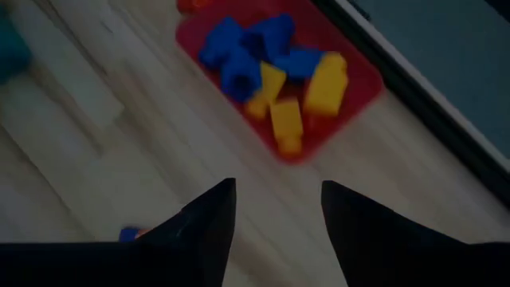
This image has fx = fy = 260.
- Which side of the frame must the small orange block at x=330, y=80 be shifted toward so it is in line with the gripper?
Options: left | right
- left
- Horizontally in the frame, is the blue block at x=224, y=38 to the right or left of the hand?
Options: left | right
- left
- Should the gripper go down or up in the frame to narrow its gap to the blue block at x=224, y=38?
Options: up | down
- up
